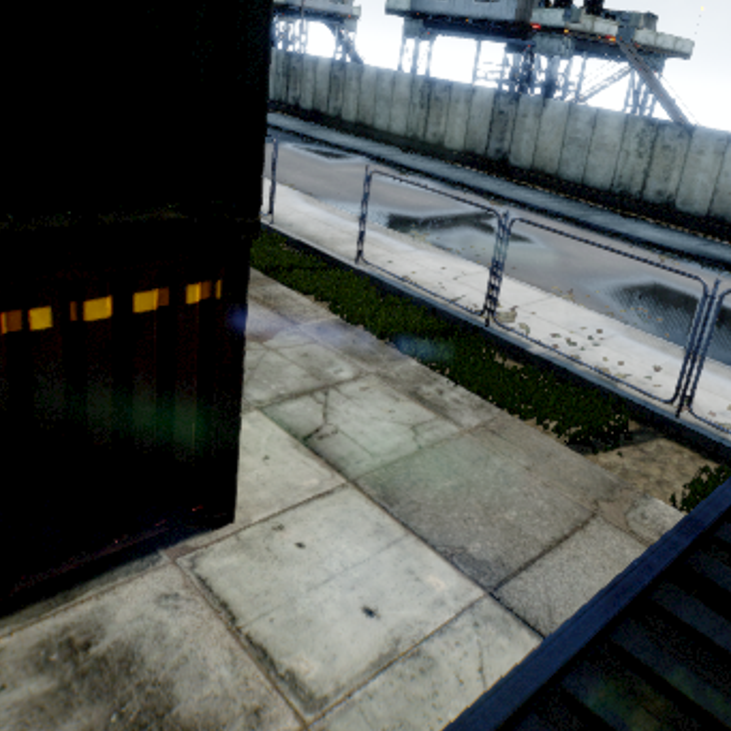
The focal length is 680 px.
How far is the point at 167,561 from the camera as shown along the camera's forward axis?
6.69 metres

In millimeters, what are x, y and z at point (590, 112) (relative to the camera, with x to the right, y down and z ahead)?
(8334, -9415, 23783)

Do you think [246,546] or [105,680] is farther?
[246,546]

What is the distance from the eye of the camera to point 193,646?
5900 millimetres

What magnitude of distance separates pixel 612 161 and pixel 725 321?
1093 cm

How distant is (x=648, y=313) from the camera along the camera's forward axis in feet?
48.6

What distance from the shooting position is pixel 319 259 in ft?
51.7

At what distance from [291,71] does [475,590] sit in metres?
35.4

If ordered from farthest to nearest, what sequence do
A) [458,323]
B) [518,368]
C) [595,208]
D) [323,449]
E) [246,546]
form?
[595,208], [458,323], [518,368], [323,449], [246,546]

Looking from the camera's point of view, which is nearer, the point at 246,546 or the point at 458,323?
the point at 246,546

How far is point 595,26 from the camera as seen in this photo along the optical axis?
98.5 ft

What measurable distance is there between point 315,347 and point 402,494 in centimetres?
381

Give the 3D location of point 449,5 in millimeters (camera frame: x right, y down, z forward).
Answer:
(4144, -17828, 31601)

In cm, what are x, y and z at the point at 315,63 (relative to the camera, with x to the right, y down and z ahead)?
(-265, -1610, 3477)

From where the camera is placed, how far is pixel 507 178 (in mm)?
27096

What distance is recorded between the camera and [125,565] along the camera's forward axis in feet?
21.7

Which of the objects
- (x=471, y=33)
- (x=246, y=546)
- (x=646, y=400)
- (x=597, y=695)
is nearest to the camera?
(x=597, y=695)

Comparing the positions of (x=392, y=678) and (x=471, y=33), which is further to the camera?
(x=471, y=33)

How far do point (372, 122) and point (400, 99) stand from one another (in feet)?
7.37

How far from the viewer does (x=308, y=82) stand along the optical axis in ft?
117

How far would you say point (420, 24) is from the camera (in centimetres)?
3504

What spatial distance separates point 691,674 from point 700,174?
22806 millimetres

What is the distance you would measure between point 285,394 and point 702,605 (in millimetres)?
7401
